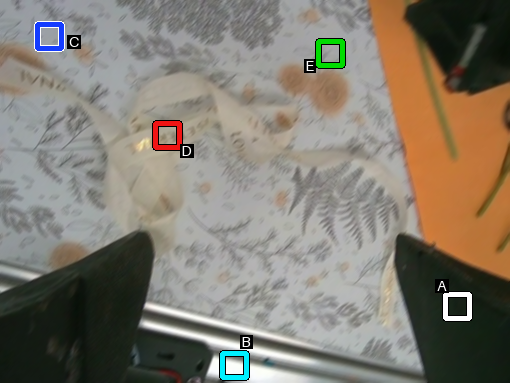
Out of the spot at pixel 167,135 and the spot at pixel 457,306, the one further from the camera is the spot at pixel 167,135.
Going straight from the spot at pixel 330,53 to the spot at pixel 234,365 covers 33.4 centimeters.
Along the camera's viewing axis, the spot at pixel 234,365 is 39.7 centimeters out.
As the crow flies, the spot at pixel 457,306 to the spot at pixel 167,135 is 29.0 centimeters.
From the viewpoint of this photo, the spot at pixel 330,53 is 40.2 centimeters away.
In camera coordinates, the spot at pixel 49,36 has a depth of 32.1 centimeters.
